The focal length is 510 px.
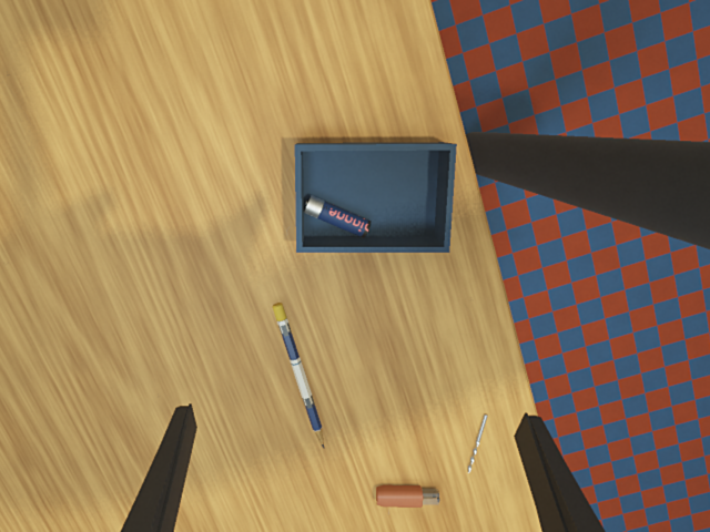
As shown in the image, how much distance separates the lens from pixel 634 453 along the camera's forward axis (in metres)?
1.427

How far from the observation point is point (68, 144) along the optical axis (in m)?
0.369

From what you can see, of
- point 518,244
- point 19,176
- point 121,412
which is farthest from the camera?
point 518,244

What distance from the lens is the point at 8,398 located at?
0.421m

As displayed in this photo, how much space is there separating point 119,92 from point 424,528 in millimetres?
454

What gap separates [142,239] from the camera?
1.286 feet

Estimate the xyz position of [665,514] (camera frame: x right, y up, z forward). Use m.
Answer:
(0.853, -0.689, 1.486)

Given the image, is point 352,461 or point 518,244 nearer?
point 352,461

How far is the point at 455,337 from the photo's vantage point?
0.429 metres

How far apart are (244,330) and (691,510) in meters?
1.599

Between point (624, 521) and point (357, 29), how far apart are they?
160.8 centimetres

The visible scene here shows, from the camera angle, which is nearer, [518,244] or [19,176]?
[19,176]

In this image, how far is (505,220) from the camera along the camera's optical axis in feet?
4.051

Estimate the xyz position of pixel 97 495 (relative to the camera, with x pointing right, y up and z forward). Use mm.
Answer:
(-237, -212, 452)

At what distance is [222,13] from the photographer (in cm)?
35.3

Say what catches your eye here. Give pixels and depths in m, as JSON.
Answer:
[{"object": "tray", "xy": [377, 195], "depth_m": 0.391}, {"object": "battery", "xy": [337, 216], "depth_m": 0.379}, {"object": "pencil", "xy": [298, 370], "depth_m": 0.421}, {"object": "plug", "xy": [406, 497], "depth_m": 0.452}]

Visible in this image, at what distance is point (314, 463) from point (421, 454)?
9.5 centimetres

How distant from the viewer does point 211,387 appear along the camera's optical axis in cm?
42.9
